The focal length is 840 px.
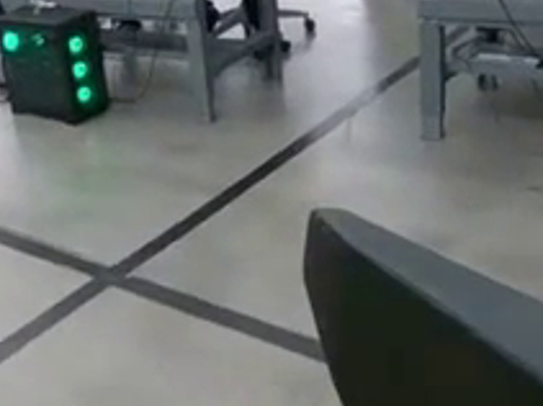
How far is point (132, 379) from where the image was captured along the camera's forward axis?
2.150m

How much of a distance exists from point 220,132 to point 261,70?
773mm

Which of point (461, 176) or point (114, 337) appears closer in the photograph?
point (114, 337)

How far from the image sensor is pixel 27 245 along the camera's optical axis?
2.754 metres

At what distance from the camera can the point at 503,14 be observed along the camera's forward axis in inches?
122.72

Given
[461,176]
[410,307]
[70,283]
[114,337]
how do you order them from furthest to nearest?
[461,176] > [70,283] > [114,337] > [410,307]

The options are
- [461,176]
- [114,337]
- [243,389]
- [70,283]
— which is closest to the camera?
[243,389]

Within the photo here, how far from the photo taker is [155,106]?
12.651 feet

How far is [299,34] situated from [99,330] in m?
2.665

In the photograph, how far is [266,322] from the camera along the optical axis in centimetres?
236.4

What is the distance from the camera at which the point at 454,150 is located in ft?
10.750

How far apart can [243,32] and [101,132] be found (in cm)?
98.1

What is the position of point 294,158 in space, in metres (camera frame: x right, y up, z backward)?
(0.073, 0.174, -3.295)

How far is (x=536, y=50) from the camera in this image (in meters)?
3.383

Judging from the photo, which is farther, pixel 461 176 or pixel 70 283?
pixel 461 176

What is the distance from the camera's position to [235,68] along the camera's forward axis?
168.07 inches

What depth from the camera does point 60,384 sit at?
2.125 m

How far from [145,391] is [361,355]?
82.17 inches

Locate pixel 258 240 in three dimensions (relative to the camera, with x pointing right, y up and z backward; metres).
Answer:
(-0.053, -0.115, -2.756)

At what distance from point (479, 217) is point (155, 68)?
203.1 centimetres

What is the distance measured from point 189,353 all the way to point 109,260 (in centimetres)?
54.3

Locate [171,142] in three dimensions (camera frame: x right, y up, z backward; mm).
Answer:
(-416, 248, -3482)
